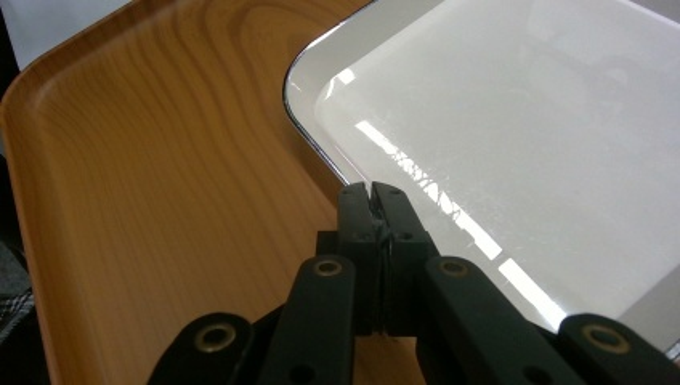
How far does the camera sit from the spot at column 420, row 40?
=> 6.3 in
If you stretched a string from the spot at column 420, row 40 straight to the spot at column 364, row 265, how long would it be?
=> 4.9 in
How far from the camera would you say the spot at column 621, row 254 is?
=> 4.3 in
